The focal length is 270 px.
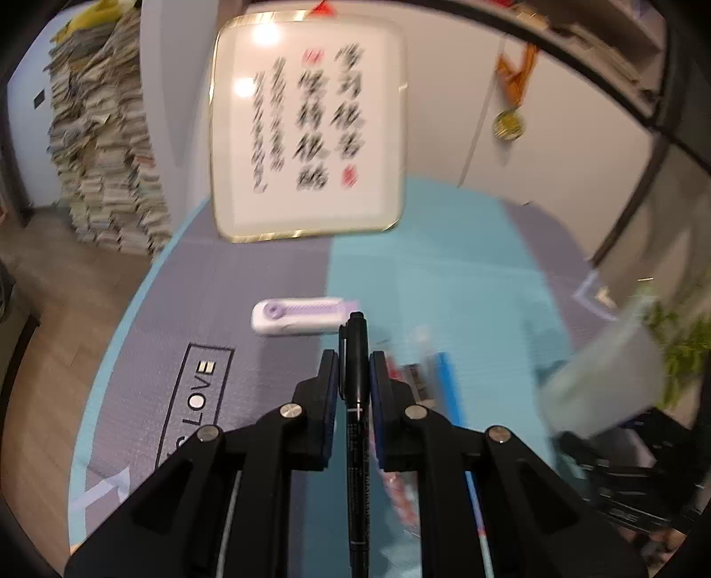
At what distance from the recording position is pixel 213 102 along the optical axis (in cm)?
18.2

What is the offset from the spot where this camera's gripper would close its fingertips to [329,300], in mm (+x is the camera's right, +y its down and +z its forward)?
(-20, -27, 71)

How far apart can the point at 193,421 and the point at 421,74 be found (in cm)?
60.0

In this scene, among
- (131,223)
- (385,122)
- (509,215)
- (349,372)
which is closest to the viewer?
(349,372)

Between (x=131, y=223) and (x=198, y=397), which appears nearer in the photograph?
(x=198, y=397)

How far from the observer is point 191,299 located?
19.9 centimetres

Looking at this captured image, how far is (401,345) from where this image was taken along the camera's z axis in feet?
0.653

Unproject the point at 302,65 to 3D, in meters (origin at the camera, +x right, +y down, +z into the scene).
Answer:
(-0.051, -0.211, 0.188)

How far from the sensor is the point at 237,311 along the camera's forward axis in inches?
7.85

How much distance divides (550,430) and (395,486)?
0.138 m

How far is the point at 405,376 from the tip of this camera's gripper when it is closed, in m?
0.063

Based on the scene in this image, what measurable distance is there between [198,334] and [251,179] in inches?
5.73

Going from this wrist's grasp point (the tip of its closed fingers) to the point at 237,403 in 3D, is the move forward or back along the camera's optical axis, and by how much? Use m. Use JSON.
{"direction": "forward", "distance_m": 0.024}

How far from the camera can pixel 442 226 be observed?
30.6 centimetres

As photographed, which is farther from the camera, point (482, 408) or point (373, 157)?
point (373, 157)

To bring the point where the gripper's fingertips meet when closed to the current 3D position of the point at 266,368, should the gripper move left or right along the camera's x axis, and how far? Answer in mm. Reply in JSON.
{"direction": "left", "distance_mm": 61}

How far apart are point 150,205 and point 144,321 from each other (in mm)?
811

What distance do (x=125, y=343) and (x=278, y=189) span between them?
0.641 feet

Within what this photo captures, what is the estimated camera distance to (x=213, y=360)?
17.0cm

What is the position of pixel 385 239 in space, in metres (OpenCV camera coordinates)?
(0.029, -0.052, 0.276)

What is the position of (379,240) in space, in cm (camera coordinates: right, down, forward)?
(2.3, -5.0, 27.3)

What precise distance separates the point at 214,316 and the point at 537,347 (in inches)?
11.11

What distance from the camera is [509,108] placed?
15.75 inches

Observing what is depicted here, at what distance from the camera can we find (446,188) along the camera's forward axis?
1.243 feet

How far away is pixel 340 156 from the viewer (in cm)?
23.8

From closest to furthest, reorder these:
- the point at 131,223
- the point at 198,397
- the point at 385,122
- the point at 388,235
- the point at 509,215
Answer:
the point at 198,397, the point at 385,122, the point at 388,235, the point at 509,215, the point at 131,223

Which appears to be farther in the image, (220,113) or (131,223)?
(131,223)
